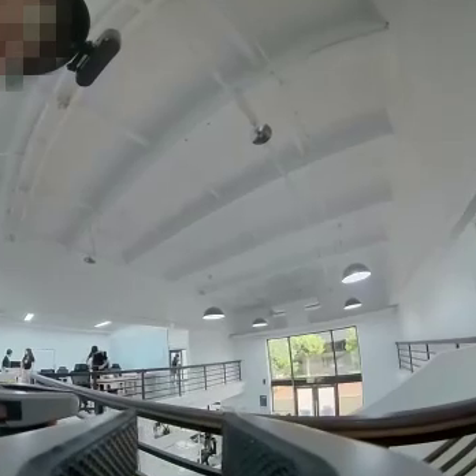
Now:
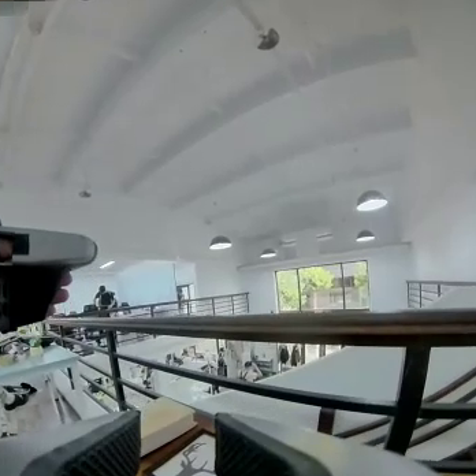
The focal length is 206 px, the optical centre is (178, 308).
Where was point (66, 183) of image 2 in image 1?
[73, 247]
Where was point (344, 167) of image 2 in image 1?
[329, 242]
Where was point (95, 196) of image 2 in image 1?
[98, 263]
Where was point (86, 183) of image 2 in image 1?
[92, 251]
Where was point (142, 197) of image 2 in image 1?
[142, 266]
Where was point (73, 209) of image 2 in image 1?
[76, 271]
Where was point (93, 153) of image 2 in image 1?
[101, 224]
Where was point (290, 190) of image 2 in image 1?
[280, 265]
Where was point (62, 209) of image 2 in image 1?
[66, 270]
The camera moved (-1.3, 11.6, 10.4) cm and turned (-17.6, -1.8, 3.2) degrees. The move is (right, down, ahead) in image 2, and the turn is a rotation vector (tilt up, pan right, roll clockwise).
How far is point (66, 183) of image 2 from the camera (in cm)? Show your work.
Match in image 1: (73, 247)
Lens distortion: too large to triangulate
Estimated depth ≈ 340.8 cm
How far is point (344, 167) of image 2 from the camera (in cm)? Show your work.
Match in image 1: (329, 242)
Lens distortion: too large to triangulate
Estimated depth ≈ 310.3 cm
